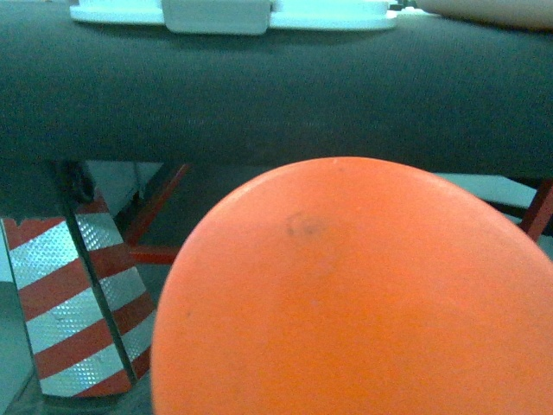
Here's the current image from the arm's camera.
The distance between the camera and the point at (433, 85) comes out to 195 mm.
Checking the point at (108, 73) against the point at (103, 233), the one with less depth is the point at (108, 73).
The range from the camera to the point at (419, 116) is 194 mm.
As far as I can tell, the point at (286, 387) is 58 mm from the camera.
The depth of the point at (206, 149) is 201 mm.
